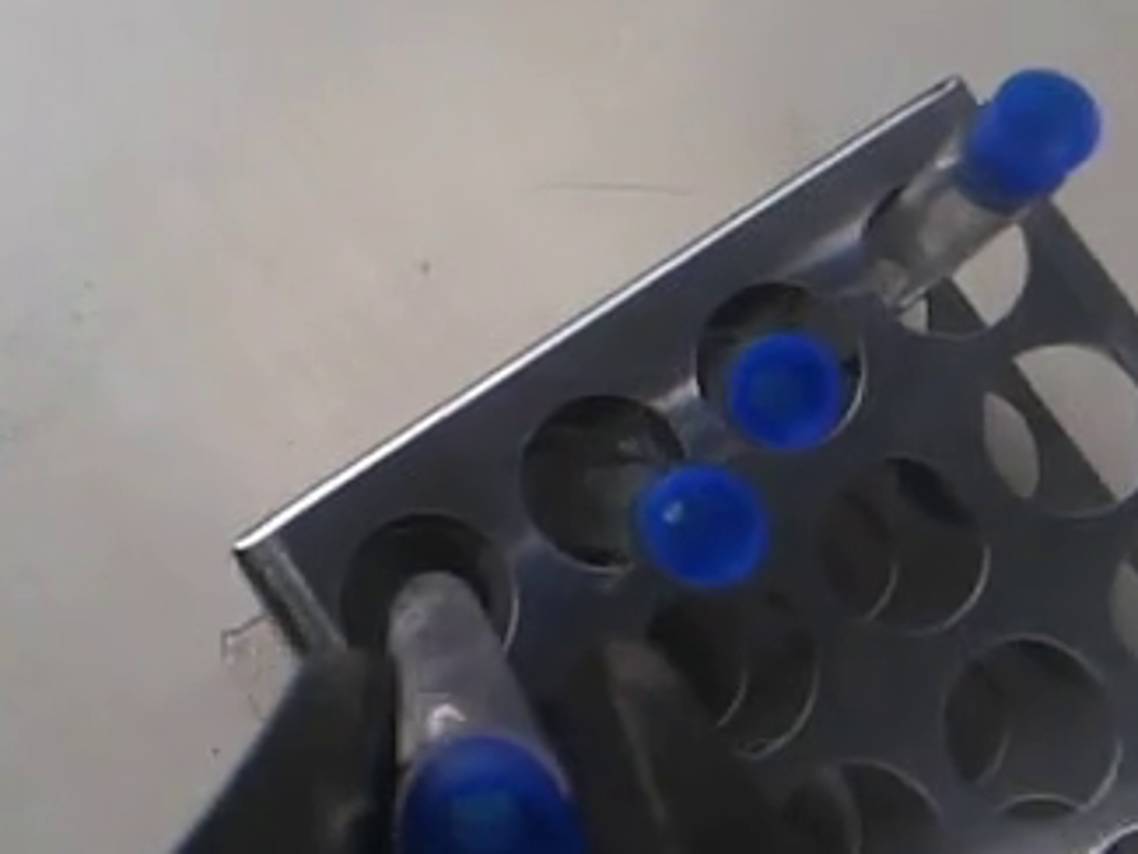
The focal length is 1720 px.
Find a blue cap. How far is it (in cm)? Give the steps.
Location: (1034, 138)
Endpoints: (972, 195), (1081, 86)
Size in the image = sqrt((1081 - 972)^2 + (195 - 86)^2) = 154 px
Actual size: about 1.6 cm
Depth = focal length * actual size / size in the image = 1720 * 1.6 / 154 = 17.9 cm
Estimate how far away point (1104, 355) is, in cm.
21.1
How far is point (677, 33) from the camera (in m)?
0.303
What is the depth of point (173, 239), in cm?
28.9
